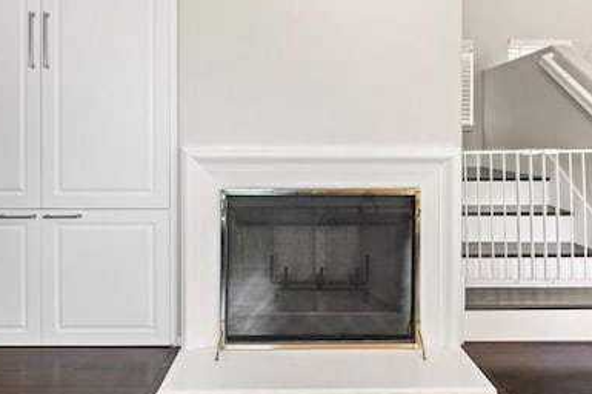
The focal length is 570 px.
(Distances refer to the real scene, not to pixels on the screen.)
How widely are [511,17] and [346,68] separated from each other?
372 cm

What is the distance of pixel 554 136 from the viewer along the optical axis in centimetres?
443

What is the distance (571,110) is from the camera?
13.5 feet

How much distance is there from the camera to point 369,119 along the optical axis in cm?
287

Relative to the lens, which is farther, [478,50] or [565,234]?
[478,50]

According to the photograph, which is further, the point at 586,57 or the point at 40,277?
the point at 586,57

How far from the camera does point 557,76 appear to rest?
4226 millimetres

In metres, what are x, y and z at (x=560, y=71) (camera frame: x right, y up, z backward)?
(1.97, 0.94, -4.21)

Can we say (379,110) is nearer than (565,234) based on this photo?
Yes

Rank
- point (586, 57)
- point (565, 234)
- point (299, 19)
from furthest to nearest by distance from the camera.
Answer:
point (586, 57) → point (565, 234) → point (299, 19)

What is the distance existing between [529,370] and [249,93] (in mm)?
1848

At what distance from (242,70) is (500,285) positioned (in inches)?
78.2

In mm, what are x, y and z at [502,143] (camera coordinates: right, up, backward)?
(1981, 515, -5468)

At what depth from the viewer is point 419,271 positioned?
2.87 m

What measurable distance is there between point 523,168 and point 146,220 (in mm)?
3196

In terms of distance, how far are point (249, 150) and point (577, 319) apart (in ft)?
6.33

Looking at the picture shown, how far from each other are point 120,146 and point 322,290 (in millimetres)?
1231

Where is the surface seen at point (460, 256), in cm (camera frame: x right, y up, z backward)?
(83, -30, -290)

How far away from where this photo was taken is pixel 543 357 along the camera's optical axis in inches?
110

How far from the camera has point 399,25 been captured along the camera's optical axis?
2818 millimetres

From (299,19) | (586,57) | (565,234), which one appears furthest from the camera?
(586,57)

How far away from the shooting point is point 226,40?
2.82 metres

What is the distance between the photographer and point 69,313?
2914 mm
